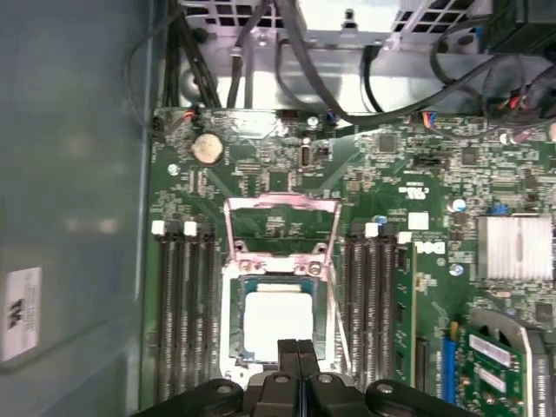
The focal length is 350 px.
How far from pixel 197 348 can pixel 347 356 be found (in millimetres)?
99

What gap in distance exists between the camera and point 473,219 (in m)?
0.236

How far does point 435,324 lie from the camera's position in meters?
0.232

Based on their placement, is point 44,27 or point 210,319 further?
point 210,319

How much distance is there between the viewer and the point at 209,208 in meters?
0.235

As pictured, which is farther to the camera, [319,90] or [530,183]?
[530,183]

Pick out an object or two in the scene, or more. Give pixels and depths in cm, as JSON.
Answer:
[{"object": "motherboard", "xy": [417, 174], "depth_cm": 23.7}, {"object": "cpu", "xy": [276, 321], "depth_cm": 22.2}, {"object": "folded-open metal plate", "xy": [280, 228], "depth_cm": 23.4}]

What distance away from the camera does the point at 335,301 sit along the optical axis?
230 millimetres

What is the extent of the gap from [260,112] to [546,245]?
213mm

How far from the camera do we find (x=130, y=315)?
0.708 ft

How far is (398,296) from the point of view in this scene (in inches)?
8.64

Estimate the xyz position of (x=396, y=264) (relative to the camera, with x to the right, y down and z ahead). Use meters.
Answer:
(0.078, 0.034, 0.224)

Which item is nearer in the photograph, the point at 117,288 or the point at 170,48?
the point at 117,288

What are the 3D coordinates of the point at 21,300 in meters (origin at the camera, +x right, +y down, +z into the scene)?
(-0.091, 0.031, 0.122)

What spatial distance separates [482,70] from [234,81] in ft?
0.549

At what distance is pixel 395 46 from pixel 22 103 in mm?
240

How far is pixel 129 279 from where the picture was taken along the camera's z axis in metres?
0.213

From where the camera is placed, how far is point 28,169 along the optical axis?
4.91 inches
